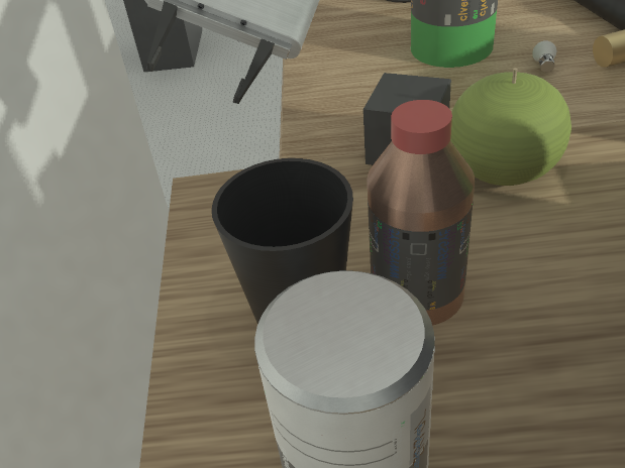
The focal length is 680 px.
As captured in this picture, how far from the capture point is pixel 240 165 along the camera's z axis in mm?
2039

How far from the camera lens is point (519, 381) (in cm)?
38.5

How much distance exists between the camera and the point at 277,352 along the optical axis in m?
0.275

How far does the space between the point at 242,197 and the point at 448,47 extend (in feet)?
1.029

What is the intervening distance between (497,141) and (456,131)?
0.032 meters

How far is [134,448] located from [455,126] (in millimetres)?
785

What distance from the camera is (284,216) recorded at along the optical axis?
41.8 centimetres

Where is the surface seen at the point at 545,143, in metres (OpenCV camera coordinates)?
(0.152, -0.059, 0.459)

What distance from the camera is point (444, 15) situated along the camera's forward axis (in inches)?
23.71

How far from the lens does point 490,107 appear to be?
0.461 meters

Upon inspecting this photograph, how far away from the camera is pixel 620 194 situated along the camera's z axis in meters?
0.489

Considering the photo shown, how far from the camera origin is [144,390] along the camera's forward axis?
1.109m

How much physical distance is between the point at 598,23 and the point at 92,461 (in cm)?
77.2

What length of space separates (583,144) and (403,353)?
33.3 cm

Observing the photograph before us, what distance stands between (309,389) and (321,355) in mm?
17

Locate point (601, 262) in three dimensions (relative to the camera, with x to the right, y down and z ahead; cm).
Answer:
(18.1, 1.8, 44.4)

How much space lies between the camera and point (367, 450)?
277mm

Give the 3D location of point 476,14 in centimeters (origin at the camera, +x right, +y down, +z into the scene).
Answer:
(14.1, -19.0, 60.2)
